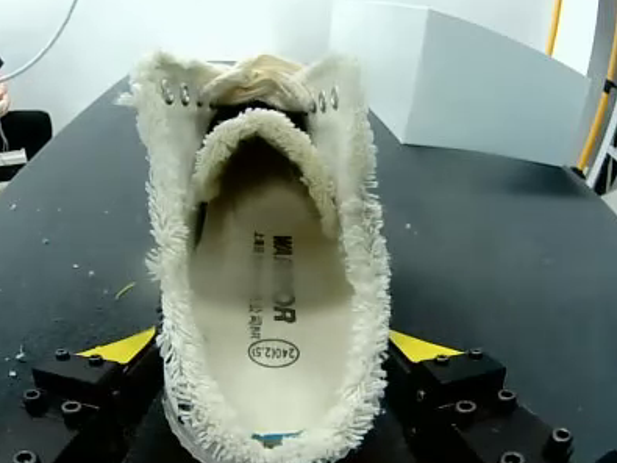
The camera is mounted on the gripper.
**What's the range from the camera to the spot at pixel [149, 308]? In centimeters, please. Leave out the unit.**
13.6

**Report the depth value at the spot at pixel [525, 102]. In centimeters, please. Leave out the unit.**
30.0

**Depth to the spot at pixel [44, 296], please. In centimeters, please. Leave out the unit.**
12.6

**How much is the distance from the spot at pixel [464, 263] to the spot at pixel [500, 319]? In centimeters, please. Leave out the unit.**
4.5

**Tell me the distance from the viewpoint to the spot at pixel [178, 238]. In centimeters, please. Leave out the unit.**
9.5

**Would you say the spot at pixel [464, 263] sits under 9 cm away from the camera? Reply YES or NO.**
NO

